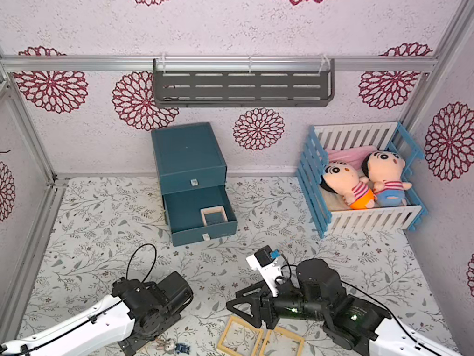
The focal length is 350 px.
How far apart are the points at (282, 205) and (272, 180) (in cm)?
11.6
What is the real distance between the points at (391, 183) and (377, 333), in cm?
63.1
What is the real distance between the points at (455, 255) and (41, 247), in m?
1.185
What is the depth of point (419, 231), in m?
1.062
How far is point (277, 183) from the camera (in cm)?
122.8
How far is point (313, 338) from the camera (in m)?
0.878
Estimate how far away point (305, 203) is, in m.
1.162
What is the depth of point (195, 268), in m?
1.004
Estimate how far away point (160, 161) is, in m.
0.967
